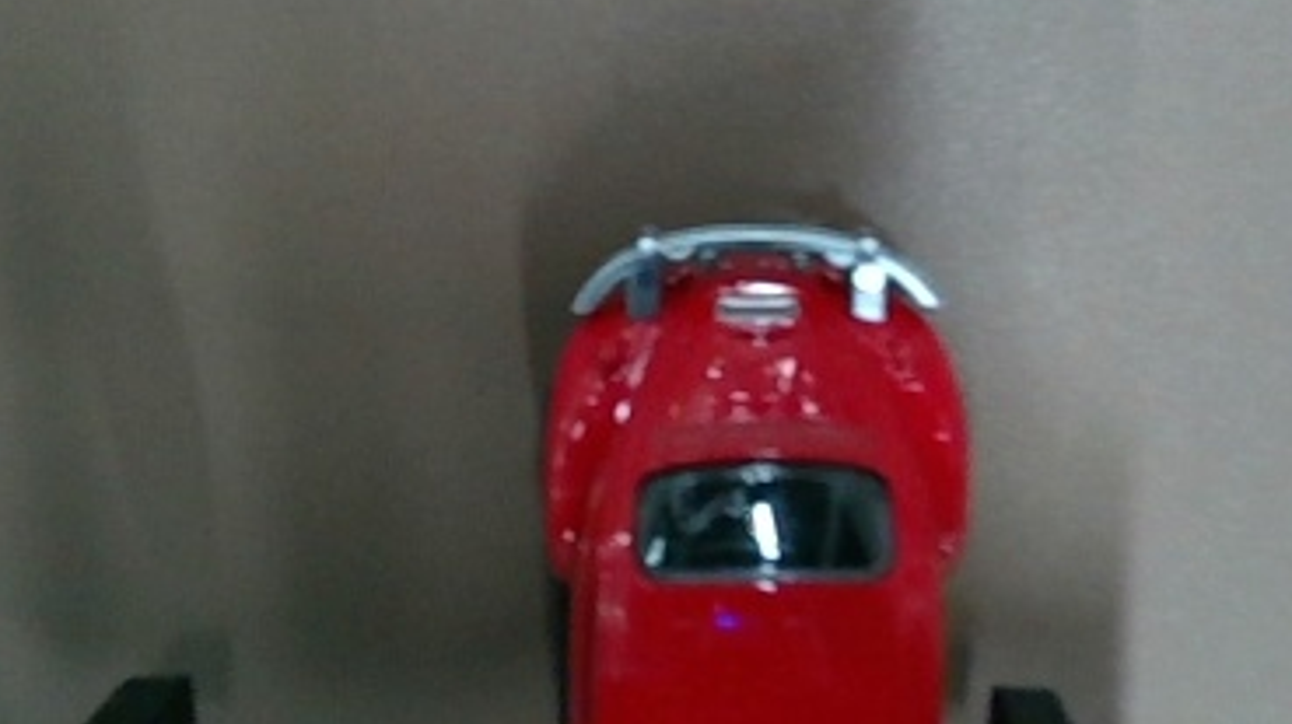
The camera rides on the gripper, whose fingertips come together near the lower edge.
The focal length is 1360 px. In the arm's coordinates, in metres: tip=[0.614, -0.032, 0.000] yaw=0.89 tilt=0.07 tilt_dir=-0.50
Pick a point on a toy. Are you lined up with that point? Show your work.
Toy: at (751, 680)
Spot straight below the gripper: (605, 722)
Gap right in the image ≈ 0.015 m
Gap up in the image ≈ 0.024 m
Image right, in the arm's axes = (cos(yaw), sin(yaw)) = (cos(0.89), sin(0.89)) = (0.629, 0.777)
Image up, in the arm's axes = (-sin(yaw), cos(yaw)) = (-0.777, 0.629)
Move = gap right × image right + gap up × image up = 0.015 × (0.629, 0.777) + 0.024 × (-0.777, 0.629) = (-0.009, 0.027) m
New position = tip + move = (0.614, -0.032) + (-0.009, 0.027) = (0.605, -0.005) m
Length of the move = √((-0.009)² + 0.027²) = 0.028 m
Lined up (within 0.02 m)? 0.028 ≥ 0.02, so no
